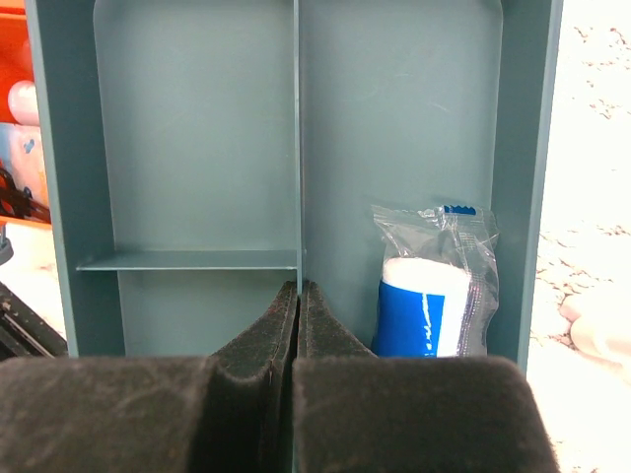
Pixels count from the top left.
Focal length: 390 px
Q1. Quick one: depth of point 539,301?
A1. I'd estimate 344 mm.

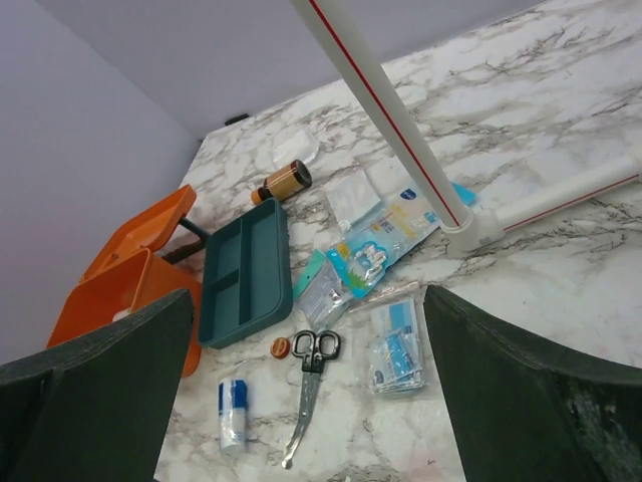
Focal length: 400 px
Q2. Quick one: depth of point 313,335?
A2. I'd estimate 459 mm.

